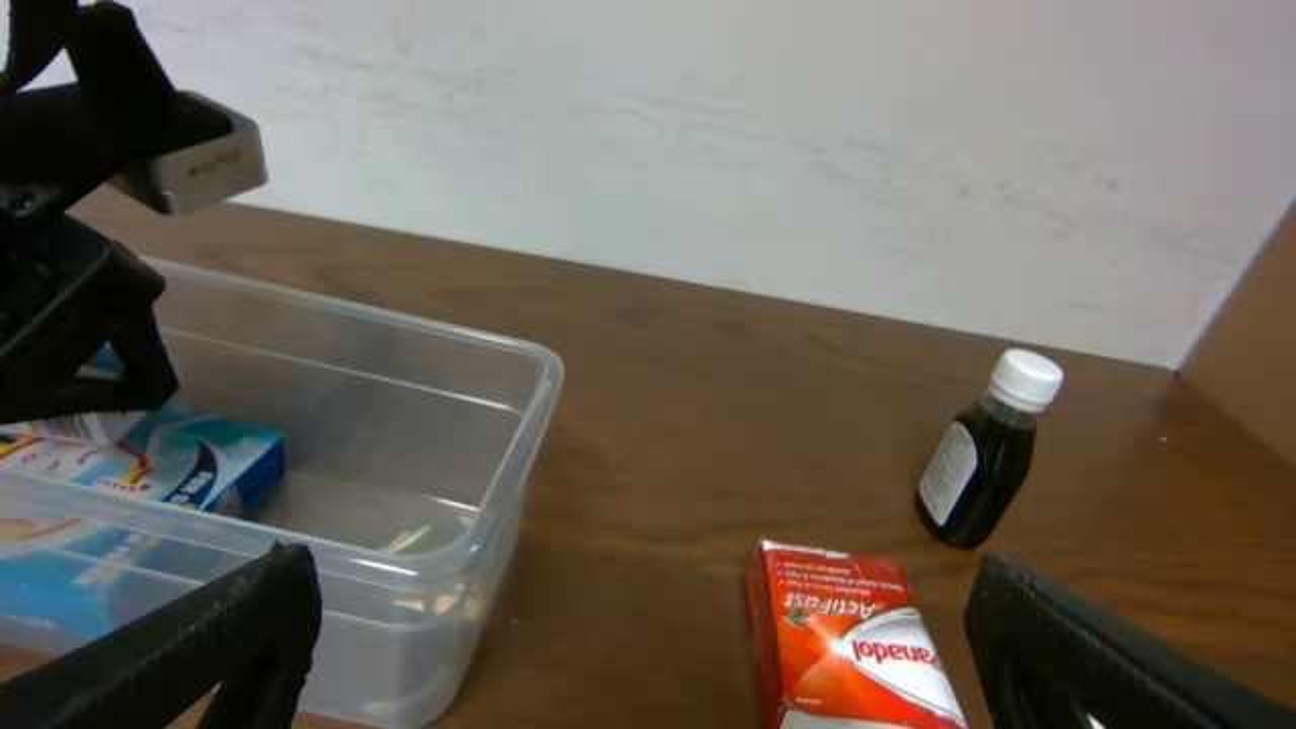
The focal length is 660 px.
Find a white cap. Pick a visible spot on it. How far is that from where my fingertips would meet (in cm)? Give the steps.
Where the fingertips would meet: at (640, 603), depth ≈ 9.5 cm
White cap: at (1027, 375), depth ≈ 32.6 cm
Forward = object depth - fingertip depth = 32.6 - 9.5 = 23.1 cm
Right of the fingertips ≈ 19.3 cm
Down from the fingertips ≈ -2.8 cm
Total distance = √(forward² + right² + down²) = √(23.1² + 19.3² + (-2.8)²) = 30.2 cm
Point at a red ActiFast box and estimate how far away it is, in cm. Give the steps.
Location: (847, 665)
Opposite edges: (754, 634), (928, 634)
Size in the image = 928 - 754 = 174 px
Actual size ≈ 6.9 cm
Depth = focal length × actual size / size in the image = 660 × 6.9 / 174 = 26.2 cm
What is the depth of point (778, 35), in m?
0.510
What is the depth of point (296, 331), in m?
0.273
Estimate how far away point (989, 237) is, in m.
0.586
